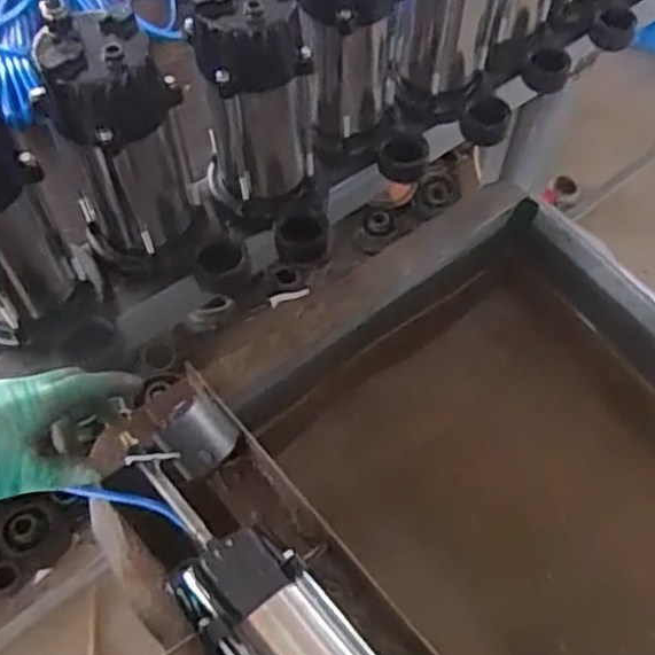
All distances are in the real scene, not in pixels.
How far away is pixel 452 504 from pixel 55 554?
0.895 m

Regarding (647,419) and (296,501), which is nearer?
(296,501)

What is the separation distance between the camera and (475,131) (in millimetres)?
840

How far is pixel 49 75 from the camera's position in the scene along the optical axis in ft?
1.904

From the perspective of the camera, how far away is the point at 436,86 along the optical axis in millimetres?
860

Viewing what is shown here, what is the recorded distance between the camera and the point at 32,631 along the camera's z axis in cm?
131.2

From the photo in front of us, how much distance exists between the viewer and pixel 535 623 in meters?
0.759

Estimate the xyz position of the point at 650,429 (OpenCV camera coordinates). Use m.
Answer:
(0.336, 0.106, 0.751)

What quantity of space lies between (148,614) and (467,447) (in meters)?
0.349

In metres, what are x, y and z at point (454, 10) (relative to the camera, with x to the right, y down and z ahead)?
(0.130, -0.315, 0.770)

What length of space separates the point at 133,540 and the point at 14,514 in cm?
85.4

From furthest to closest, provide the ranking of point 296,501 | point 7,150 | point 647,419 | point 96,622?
point 96,622 → point 647,419 → point 296,501 → point 7,150

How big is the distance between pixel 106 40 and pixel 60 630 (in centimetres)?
105.9

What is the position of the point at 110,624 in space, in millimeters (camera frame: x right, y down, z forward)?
(-367, 511, 1315)

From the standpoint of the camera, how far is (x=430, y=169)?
1734mm

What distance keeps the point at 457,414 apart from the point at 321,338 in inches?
6.56

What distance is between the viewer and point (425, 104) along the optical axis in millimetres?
833

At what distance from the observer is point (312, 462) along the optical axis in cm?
82.2

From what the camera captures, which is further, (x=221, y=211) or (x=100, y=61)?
(x=221, y=211)

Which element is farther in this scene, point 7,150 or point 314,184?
point 314,184

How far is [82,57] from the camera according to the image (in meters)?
0.584

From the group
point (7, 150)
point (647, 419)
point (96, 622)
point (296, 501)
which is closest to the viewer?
point (7, 150)

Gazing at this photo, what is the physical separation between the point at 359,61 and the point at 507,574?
537mm
